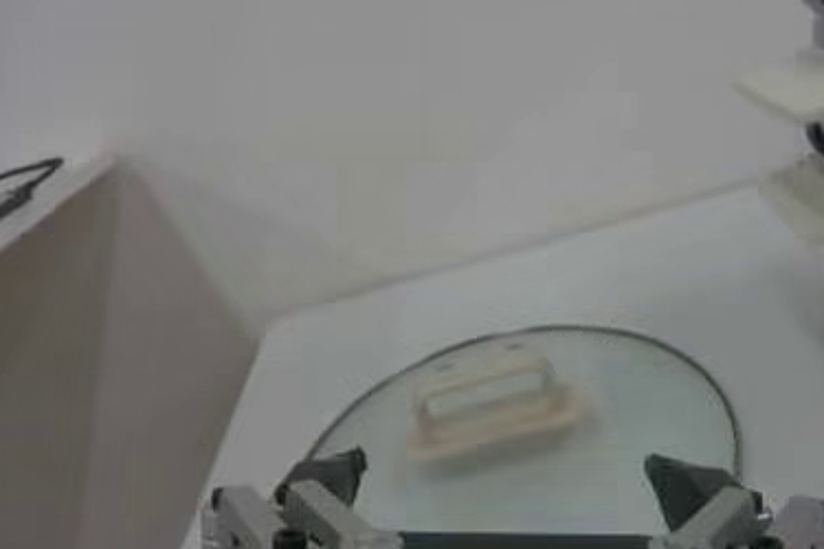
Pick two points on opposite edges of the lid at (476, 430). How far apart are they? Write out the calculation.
Physical size ~ 27.7 cm
Edges: (328, 430), (737, 430)
Apparent size = 737 - 328 = 409 px
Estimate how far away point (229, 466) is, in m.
0.517
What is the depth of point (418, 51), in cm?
61.6
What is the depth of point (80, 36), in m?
0.593
